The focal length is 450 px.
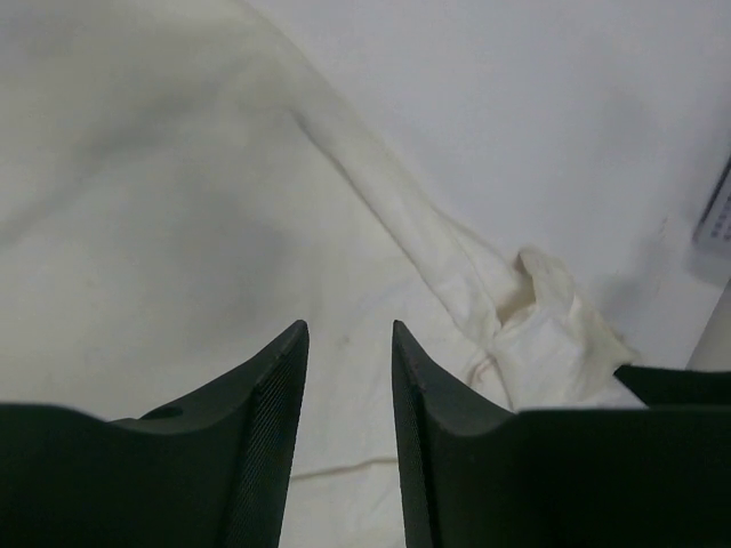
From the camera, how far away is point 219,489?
61 mm

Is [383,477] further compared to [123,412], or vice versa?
[383,477]

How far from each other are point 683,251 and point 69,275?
61.2 centimetres

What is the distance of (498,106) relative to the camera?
0.285 m

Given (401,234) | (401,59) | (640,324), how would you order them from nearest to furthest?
(401,59), (401,234), (640,324)

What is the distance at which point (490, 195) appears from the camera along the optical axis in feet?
1.015

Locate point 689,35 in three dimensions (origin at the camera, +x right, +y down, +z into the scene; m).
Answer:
(0.274, -0.205, 0.376)

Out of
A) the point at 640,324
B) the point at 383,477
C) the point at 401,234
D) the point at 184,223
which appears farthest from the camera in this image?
the point at 640,324

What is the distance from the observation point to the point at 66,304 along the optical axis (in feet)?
0.617

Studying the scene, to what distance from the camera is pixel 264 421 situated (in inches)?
3.35

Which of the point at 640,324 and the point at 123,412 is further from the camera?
the point at 640,324

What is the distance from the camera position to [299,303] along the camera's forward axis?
0.254m

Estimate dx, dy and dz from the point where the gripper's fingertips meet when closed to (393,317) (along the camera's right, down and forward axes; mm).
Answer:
(25, 10, 150)

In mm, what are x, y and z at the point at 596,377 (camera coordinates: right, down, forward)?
(264, 113, 510)

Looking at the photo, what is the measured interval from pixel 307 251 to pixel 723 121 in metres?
0.490

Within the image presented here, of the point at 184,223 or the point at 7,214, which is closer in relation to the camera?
the point at 7,214

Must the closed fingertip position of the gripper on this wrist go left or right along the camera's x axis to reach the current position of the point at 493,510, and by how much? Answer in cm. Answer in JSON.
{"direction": "right", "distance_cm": 1.8}

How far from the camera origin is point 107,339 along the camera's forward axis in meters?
0.202

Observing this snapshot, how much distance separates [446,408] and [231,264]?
0.550 ft

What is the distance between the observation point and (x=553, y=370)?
448 mm

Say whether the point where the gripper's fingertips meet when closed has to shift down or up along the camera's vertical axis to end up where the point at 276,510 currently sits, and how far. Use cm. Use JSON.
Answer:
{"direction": "down", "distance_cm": 3.4}

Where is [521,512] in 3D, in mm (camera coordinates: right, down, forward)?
(12, 18, 34)

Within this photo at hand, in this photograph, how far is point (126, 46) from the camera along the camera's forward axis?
169mm

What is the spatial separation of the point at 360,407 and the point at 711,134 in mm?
463

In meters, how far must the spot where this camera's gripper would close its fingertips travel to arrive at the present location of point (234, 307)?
0.103

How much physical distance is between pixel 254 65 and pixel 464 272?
19.6 centimetres

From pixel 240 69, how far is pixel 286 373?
0.148 m
